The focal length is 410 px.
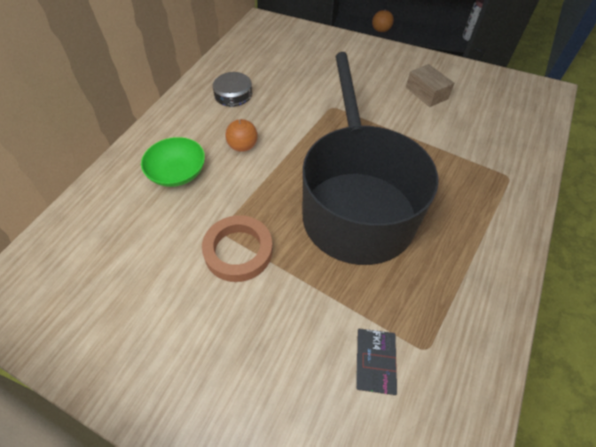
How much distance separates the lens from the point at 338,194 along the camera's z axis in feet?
2.443

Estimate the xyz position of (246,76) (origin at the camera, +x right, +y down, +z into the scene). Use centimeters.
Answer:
(-11.3, -31.8, 89.1)

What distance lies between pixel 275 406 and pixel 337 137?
1.382 ft

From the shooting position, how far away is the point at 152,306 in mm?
617

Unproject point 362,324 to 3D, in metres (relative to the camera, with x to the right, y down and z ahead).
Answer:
(0.093, 0.147, 0.611)

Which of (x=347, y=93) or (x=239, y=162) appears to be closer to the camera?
(x=347, y=93)

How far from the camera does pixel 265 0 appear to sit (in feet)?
4.482

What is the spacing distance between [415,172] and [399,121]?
21.4 cm

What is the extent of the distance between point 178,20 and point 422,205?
63.4 centimetres

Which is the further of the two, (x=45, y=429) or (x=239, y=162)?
(x=239, y=162)

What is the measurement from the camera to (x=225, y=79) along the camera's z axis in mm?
885

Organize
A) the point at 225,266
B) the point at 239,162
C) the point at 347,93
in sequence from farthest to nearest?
the point at 239,162 → the point at 347,93 → the point at 225,266

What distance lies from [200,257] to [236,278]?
7.8 cm

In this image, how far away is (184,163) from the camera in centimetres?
78.3

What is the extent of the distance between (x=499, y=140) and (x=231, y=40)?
0.665 m

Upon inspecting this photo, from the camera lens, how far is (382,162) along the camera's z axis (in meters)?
0.737

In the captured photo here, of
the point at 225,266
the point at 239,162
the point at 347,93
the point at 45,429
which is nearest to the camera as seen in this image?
the point at 45,429

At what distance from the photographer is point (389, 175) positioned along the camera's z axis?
748mm

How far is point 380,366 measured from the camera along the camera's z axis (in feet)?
1.887

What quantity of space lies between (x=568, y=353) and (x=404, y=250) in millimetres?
1046

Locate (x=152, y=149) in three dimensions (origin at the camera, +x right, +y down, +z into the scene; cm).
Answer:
(-27.7, -14.1, 76.8)

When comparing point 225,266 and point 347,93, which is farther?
point 347,93

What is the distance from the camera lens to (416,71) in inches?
35.18
